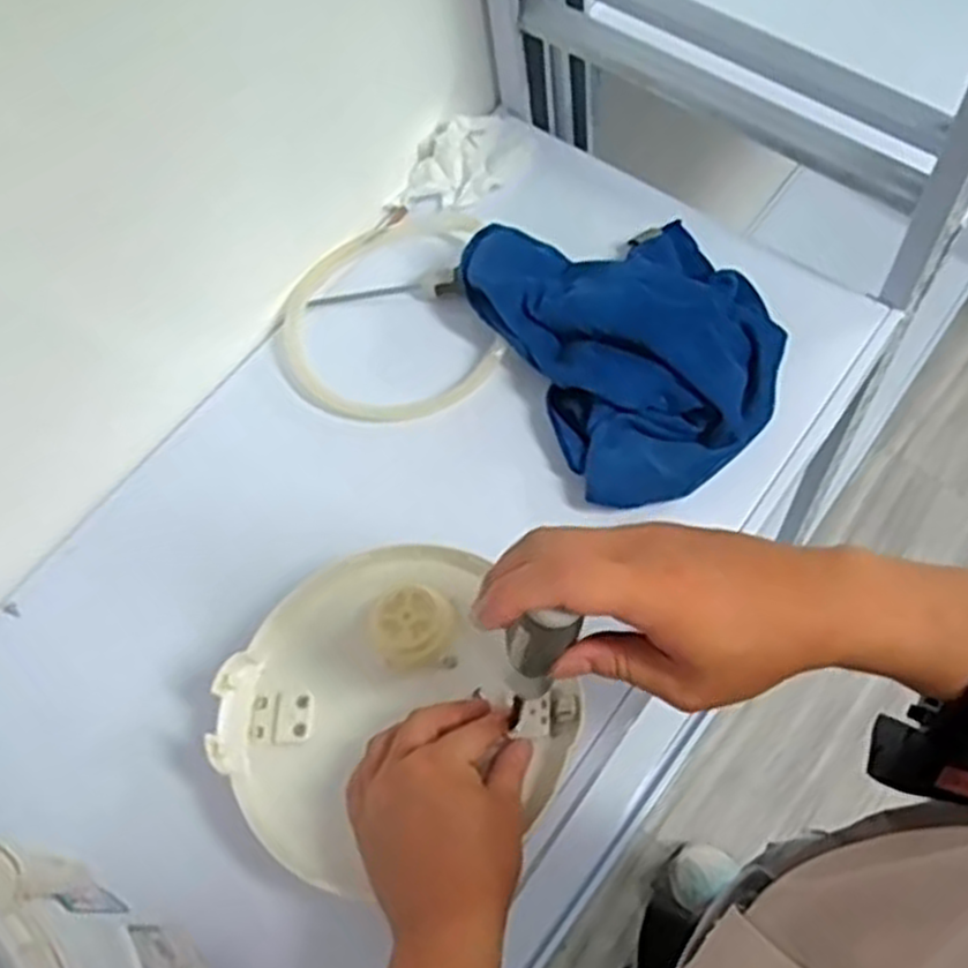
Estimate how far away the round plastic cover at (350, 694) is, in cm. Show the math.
Edge pixels: (275, 862), (577, 681)
Physical span ~ 21.3 cm
Span in pixels = sqrt((577 - 275)**2 + (862 - 681)**2) = 352 px
Focal length ~ 930 px
Depth = focal length * physical span / span in pixels = 930 * 21.3 / 352 = 56.3 cm
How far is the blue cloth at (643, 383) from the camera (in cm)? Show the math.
Edge pixels: (493, 331), (787, 333)
Physical span ~ 21.7 cm
Span in pixels = sqrt((787 - 493)**2 + (333 - 331)**2) = 294 px
Depth = focal length * physical span / span in pixels = 930 * 21.7 / 294 = 68.6 cm
